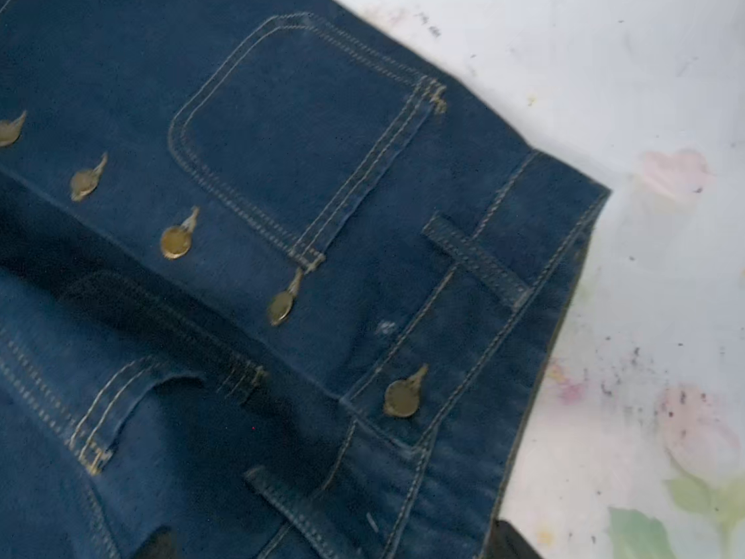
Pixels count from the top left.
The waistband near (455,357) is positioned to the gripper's right.
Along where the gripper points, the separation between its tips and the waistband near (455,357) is 129 mm.
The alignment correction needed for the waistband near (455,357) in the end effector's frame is 69 mm to the right and 46 mm down.
